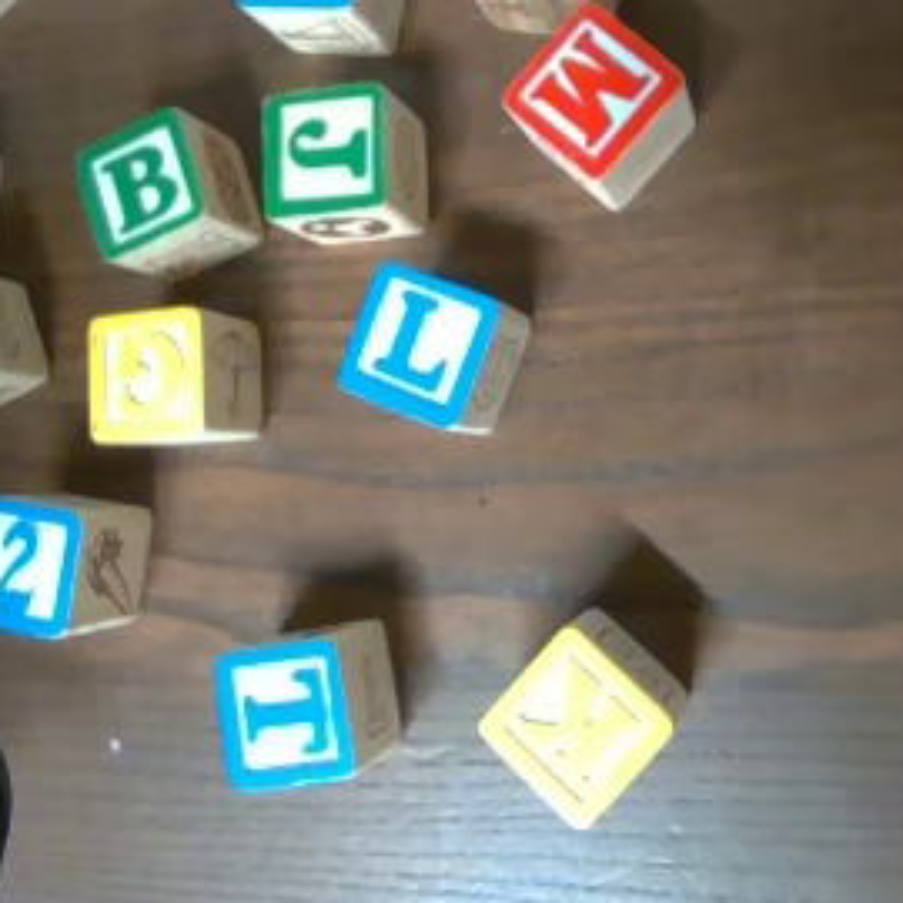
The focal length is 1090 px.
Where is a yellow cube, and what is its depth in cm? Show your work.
Position in the image: (580, 724)
Opposite edges: (528, 664), (641, 768)
Size in the image = √((641 − 528)² + (768 − 664)²) = 154 px
Actual size ≈ 3.0 cm
Depth = focal length × actual size / size in the image = 1090 × 3.0 / 154 = 21.2 cm
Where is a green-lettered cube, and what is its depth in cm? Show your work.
Position in the image: (342, 128)
Opposite edges: (265, 163), (426, 163)
Size in the image = 426 − 265 = 161 px
Actual size ≈ 3.8 cm
Depth = focal length × actual size / size in the image = 1090 × 3.8 / 161 = 25.7 cm
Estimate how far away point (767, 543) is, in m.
0.244
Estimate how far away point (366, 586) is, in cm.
26.6
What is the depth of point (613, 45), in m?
0.234
